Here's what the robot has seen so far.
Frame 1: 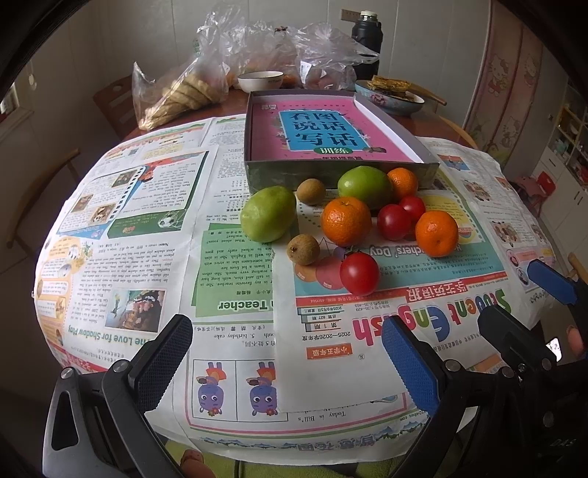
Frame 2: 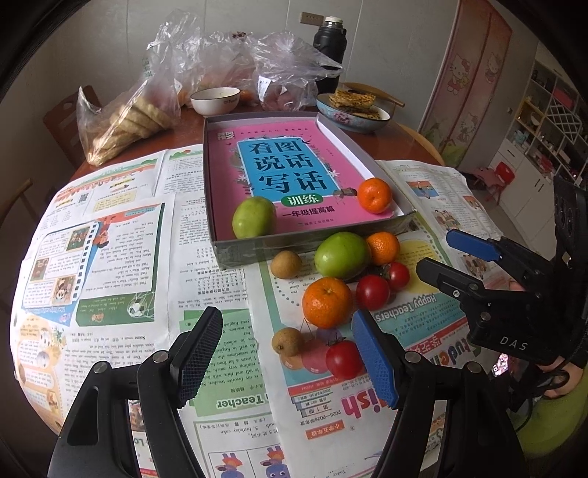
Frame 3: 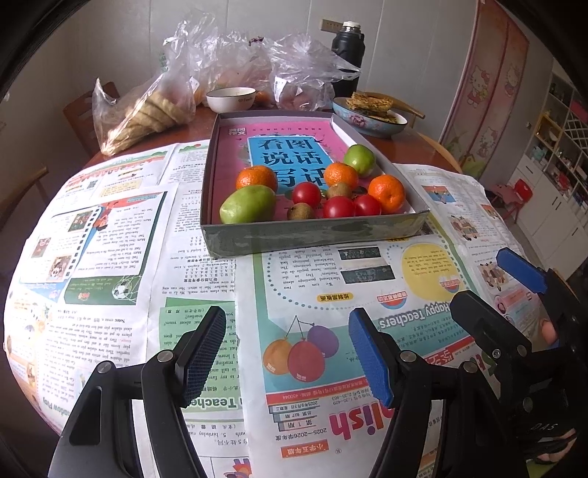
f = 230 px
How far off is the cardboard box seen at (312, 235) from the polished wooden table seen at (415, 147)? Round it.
That's roughly 17 inches.
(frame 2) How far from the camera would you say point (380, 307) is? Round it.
I'd say 7 inches.
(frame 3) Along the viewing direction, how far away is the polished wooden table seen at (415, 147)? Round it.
The camera is 17 inches from the polished wooden table seen at (415, 147).
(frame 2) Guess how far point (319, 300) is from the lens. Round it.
Point (319, 300) sits about 6 inches away.
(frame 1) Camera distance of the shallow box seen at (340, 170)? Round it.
The depth is 8 inches.
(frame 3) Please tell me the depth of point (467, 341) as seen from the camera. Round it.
Close to 6 inches.
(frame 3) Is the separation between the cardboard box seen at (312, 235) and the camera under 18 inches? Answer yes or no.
Yes.
